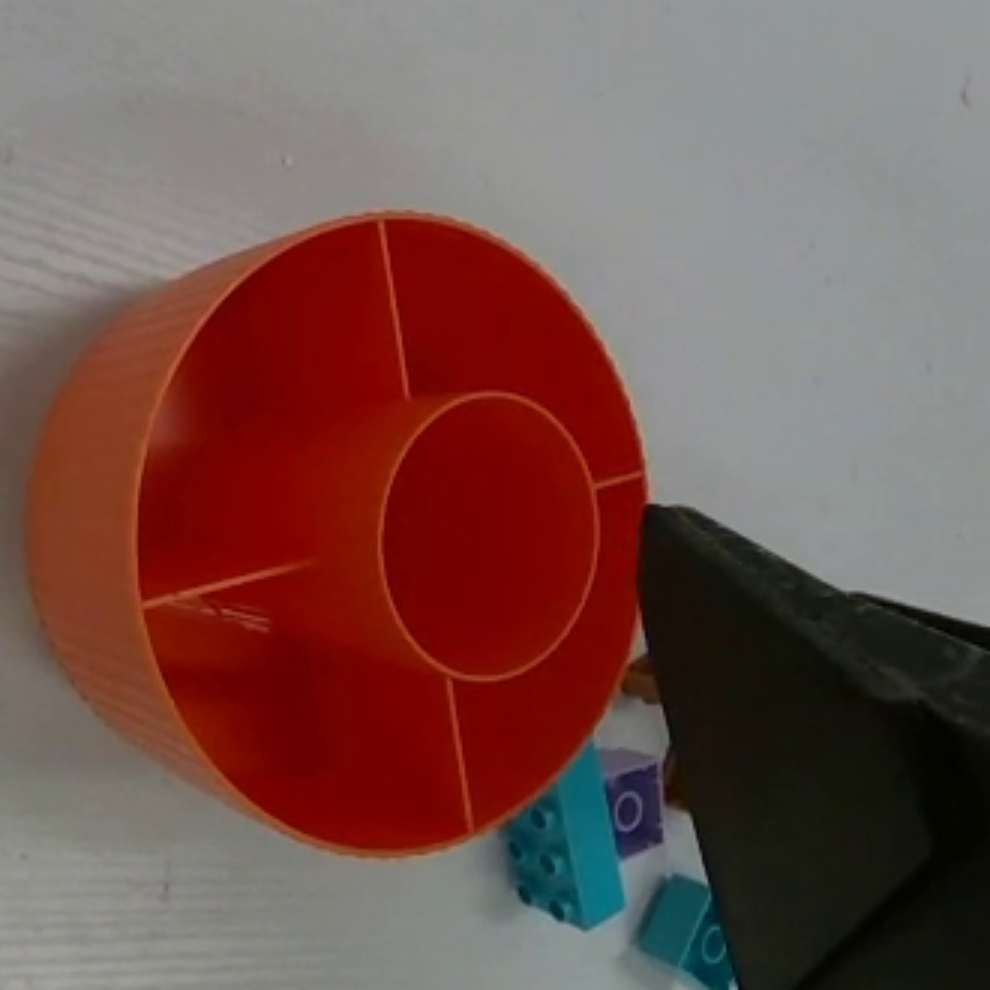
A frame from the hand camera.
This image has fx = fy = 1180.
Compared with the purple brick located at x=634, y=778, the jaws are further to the left in the image.
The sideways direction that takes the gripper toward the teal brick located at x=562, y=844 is right.
